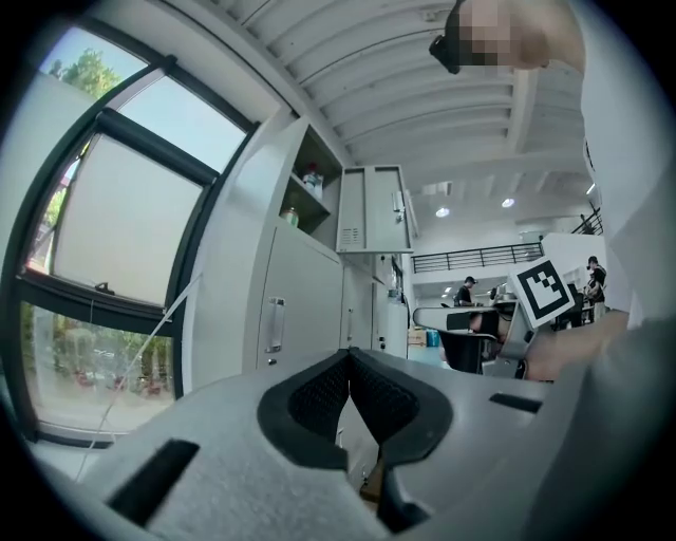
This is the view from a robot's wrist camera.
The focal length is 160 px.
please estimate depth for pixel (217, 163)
Maybe 2.6 ft.
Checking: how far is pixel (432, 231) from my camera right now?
It's 19.6 ft away.
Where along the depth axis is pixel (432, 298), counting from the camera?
It's 21.0 ft away.
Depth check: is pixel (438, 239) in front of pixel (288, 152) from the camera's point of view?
nope
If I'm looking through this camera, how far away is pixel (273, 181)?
Its depth is about 1.1 ft.
